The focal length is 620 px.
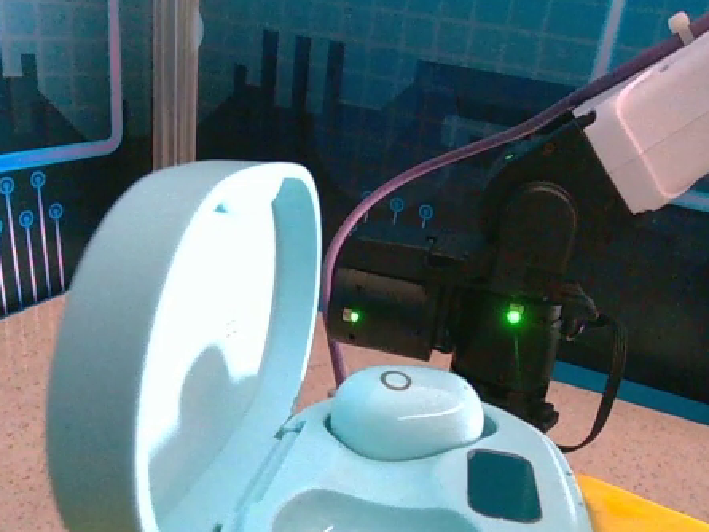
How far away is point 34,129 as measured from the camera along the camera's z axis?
66.2cm

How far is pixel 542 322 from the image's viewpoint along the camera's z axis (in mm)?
312

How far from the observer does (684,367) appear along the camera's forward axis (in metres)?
0.648

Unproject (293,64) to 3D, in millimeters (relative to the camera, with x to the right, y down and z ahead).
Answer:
(-70, -237, 744)

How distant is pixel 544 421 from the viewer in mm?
331

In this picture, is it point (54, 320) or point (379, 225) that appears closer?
point (379, 225)

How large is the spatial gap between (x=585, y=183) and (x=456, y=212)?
0.437 metres

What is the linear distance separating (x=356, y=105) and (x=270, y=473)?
2.225 feet

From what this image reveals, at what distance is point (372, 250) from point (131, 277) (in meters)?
0.268

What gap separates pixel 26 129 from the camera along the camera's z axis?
0.655m

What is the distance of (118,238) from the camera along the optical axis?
65mm

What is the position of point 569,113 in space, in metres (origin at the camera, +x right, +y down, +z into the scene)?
(0.104, -0.073, 0.295)

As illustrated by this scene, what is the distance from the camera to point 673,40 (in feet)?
0.886

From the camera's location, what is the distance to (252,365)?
11.4 centimetres

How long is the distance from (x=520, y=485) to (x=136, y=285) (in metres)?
0.054

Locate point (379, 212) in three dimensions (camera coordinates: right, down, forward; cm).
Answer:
(3.2, -6.4, 75.2)

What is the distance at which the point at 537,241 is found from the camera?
0.912 feet

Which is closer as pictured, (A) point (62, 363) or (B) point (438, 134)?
(A) point (62, 363)

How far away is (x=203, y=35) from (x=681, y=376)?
68.9cm

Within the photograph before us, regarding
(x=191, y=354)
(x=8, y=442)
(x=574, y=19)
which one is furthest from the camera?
(x=574, y=19)

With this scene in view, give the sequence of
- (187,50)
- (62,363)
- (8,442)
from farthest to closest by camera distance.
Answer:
(187,50)
(8,442)
(62,363)

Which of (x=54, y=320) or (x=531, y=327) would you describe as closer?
(x=531, y=327)

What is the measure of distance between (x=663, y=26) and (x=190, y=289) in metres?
0.626
